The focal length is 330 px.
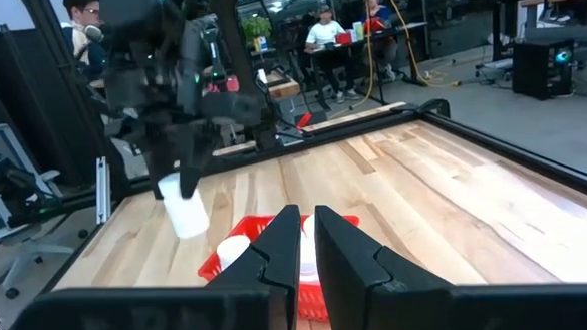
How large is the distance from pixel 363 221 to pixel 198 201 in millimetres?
229

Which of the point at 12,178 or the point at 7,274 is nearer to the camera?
the point at 12,178

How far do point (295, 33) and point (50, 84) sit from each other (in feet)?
9.318

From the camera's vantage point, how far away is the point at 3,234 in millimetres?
2016

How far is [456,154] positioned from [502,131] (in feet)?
8.744

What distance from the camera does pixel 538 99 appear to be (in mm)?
3259

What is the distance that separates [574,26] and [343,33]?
7.660 feet

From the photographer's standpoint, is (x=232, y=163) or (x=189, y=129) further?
(x=232, y=163)

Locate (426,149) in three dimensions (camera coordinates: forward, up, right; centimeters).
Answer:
(62.6, 2.8, 25.2)

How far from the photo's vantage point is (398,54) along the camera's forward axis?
190.88 inches

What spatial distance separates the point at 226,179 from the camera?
0.725m

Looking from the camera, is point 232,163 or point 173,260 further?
point 232,163

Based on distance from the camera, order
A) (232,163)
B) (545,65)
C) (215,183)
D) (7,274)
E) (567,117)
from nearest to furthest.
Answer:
(215,183) < (232,163) < (7,274) < (567,117) < (545,65)

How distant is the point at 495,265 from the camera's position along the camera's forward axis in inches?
13.21

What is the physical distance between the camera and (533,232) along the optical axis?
14.38 inches

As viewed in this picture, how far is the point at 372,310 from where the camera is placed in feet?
0.198

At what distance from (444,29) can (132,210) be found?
5.521 metres

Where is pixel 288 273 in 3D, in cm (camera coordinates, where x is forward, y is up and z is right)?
(6.4, -2.1, -0.1)

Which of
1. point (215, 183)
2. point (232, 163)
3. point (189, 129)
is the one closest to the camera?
point (189, 129)

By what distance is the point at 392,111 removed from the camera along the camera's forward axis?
848 millimetres

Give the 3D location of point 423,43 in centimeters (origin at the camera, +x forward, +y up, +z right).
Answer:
(502.3, 184.5, 197.8)

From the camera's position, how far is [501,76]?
13.335 ft

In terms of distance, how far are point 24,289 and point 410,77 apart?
16.580 ft
